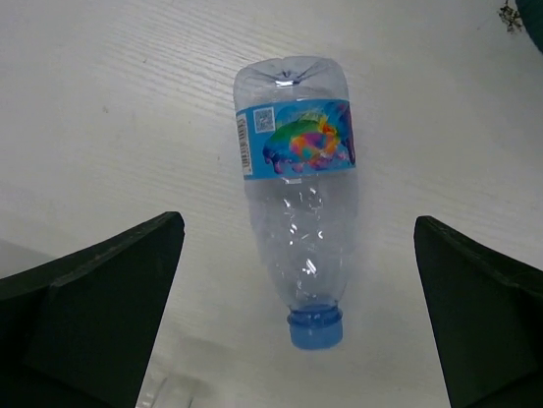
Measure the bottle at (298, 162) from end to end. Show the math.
Actual size ≈ 16.0 cm
Opposite edges: (287, 58), (319, 348)
Size in the image = √((319 - 287)² + (348 - 58)²) = 292 px
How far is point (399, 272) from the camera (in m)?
0.257
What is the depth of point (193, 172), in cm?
25.4
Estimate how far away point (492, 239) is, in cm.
26.1
